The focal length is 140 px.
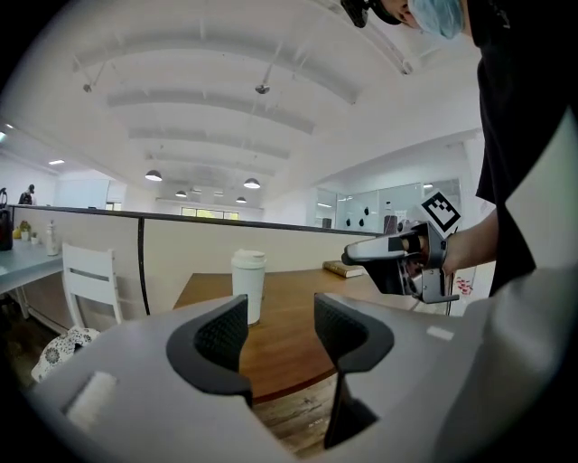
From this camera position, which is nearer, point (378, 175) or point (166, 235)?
point (166, 235)

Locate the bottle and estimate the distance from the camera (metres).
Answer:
(247, 286), 0.295 metres

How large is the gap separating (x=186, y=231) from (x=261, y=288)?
52.2 centimetres

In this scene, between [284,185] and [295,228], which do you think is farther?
[284,185]

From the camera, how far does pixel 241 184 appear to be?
5734 millimetres

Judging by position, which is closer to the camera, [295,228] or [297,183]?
[295,228]

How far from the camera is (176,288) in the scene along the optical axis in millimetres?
554

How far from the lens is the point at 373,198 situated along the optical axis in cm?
384.0

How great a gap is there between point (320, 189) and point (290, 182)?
1.081 metres

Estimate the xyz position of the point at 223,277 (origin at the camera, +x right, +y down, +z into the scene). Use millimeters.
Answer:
(-318, 234, 615)

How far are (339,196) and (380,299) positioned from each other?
4.748 m

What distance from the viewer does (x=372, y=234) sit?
124.4cm

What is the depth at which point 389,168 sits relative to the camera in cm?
228.8

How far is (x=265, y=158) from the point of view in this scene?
14.663 ft

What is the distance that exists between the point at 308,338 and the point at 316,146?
158.58 inches

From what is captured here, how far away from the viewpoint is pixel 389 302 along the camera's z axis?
43.5 centimetres

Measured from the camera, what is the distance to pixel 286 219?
16.209 ft

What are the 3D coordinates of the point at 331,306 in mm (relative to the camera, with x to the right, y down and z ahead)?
(33, 57, 92)
